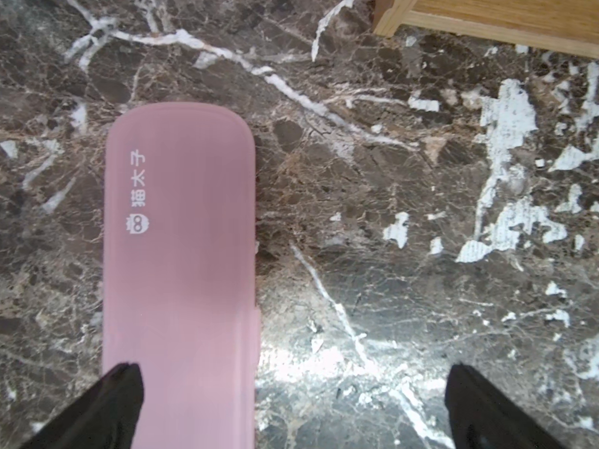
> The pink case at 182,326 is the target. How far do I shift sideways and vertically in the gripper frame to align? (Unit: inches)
left: 2.1 and down: 1.5
